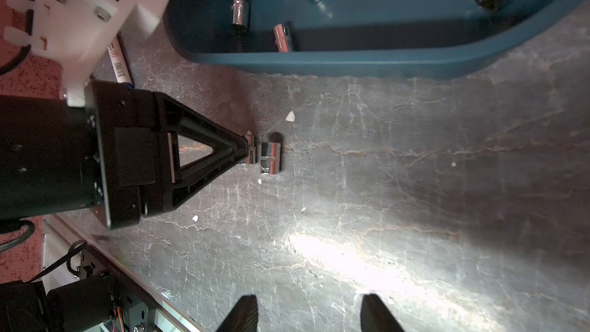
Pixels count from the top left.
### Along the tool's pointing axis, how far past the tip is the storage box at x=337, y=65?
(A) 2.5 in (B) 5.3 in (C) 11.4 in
(A) 2.5 in

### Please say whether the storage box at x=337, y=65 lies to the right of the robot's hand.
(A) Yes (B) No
(A) Yes

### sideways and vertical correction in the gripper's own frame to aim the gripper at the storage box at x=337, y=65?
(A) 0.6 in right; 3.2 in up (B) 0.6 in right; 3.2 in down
(A) 0.6 in right; 3.2 in up

